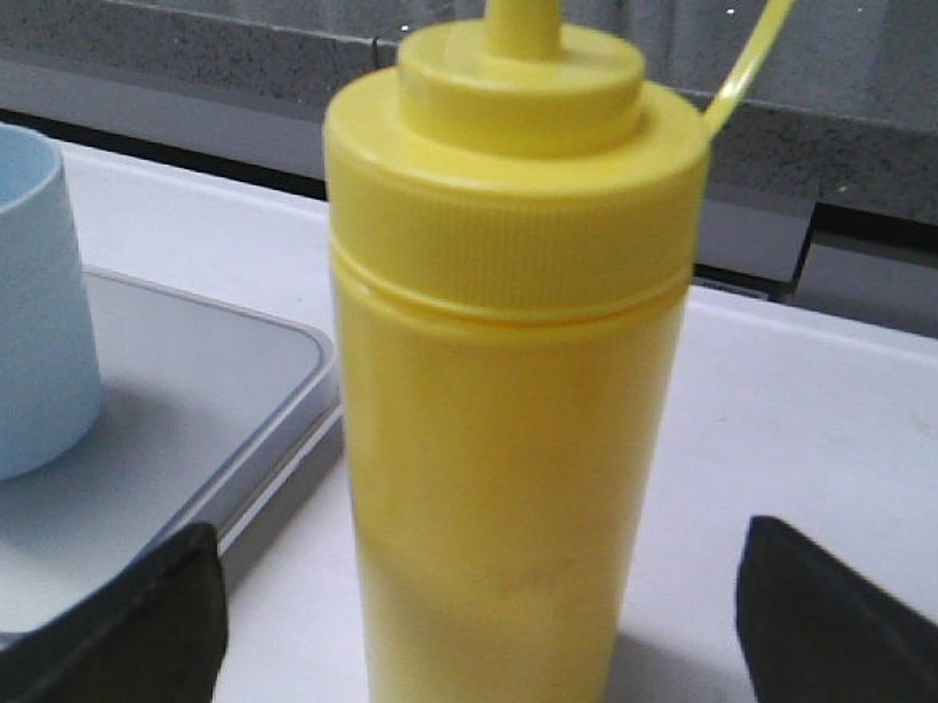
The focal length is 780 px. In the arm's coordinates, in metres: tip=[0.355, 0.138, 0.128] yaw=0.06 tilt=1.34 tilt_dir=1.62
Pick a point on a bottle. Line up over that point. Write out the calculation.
Bottle: pixel (515, 179)
Going straight down, the gripper lands: below the image
Error right in the image ≈ 0.001 m
Error up in the image ≈ 0.022 m
Image right, in the arm's axes = (cos(yaw), sin(yaw)) = (cos(0.06), sin(0.06)) = (0.998, 0.060)
Image up, in the arm's axes = (-sin(yaw), cos(yaw)) = (-0.060, 0.998)
Move = error right * image right + error up * image up = 0.001 * (0.998, 0.060) + 0.022 * (-0.060, 0.998) = (0.000, 0.022) m
Goal = tip + move = (0.355, 0.138) + (0.000, 0.022) = (0.355, 0.160) m
Length of the move = sqrt(0.000^2 + 0.022^2) = 0.022 m
Lined up before moving (within 0.02 m)? 0.022 >= 0.02, so no
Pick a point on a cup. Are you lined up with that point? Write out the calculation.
Cup: pixel (35, 363)
Going straight down, the gripper lands: below the image
Error right in the image ≈ -0.119 m
Error up in the image ≈ 0.095 m
Image right, in the arm's axes = (cos(yaw), sin(yaw)) = (cos(0.06), sin(0.06)) = (0.998, 0.060)
Image up, in the arm's axes = (-sin(yaw), cos(yaw)) = (-0.060, 0.998)
Move = error right * image right + error up * image up = -0.119 * (0.998, 0.060) + 0.095 * (-0.060, 0.998) = (-0.124, 0.088) m
Goal = tip + move = (0.355, 0.138) + (-0.124, 0.088) = (0.231, 0.226) m
Length of the move = sqrt((-0.124)^2 + 0.088^2) = 0.152 m
Lined up (within 0.02 m)? 0.152 >= 0.02, so no
